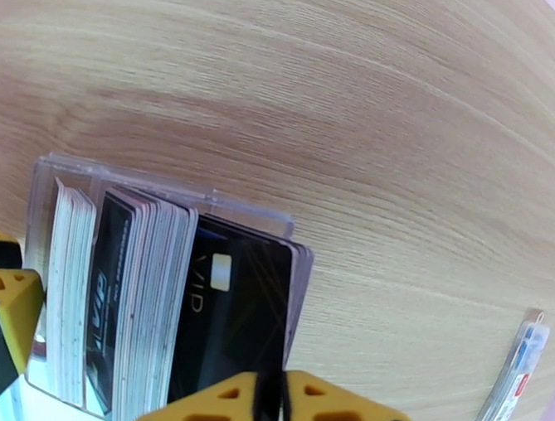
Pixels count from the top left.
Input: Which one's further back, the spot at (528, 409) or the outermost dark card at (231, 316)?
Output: the spot at (528, 409)
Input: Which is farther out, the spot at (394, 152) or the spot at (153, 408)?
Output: the spot at (394, 152)
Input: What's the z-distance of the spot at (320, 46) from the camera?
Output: 174 mm
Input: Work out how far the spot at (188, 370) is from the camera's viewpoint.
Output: 105 mm
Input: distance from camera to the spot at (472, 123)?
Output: 202 mm
